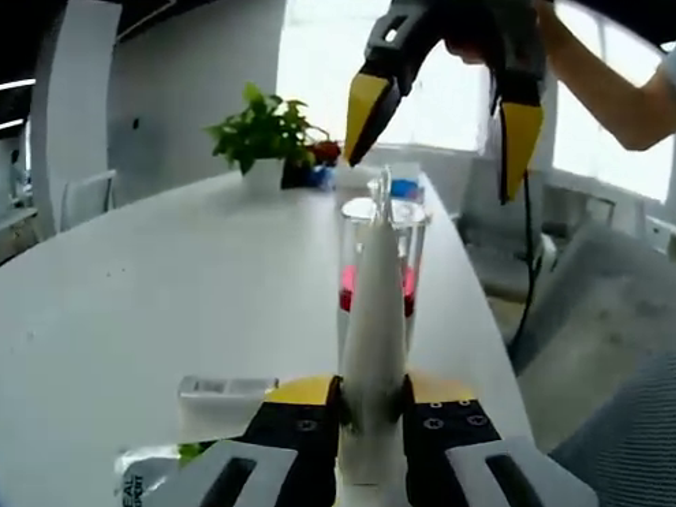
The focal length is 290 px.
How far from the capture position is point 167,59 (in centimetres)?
195.1

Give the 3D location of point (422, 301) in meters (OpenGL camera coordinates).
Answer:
(0.109, -0.062, -0.359)

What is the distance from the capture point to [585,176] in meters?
1.65

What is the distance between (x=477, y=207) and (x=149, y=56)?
128.57 inches

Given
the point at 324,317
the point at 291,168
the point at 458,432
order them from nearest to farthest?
the point at 458,432, the point at 324,317, the point at 291,168

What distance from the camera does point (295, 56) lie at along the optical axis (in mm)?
1948

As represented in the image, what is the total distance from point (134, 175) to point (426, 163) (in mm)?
2838

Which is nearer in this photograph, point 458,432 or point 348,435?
point 458,432

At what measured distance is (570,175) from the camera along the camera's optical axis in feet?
5.53

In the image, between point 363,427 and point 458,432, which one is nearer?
point 458,432

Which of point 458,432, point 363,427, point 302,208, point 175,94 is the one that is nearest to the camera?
point 458,432

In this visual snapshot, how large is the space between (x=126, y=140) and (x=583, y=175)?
14.161 feet

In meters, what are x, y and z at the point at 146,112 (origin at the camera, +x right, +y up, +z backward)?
(-1.930, 1.371, -2.153)

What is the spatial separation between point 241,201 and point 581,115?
2.51 meters

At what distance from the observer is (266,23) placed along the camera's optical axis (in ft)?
5.95

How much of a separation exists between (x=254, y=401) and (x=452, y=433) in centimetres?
16.6

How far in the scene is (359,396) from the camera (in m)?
0.09

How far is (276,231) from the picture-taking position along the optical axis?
60.4 cm

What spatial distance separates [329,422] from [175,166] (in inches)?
112.65

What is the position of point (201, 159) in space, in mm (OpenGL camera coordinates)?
(-1235, 832, -2287)

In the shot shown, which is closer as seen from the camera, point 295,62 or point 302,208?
point 302,208

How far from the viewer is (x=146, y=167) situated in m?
2.36

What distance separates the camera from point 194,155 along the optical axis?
7.471 feet
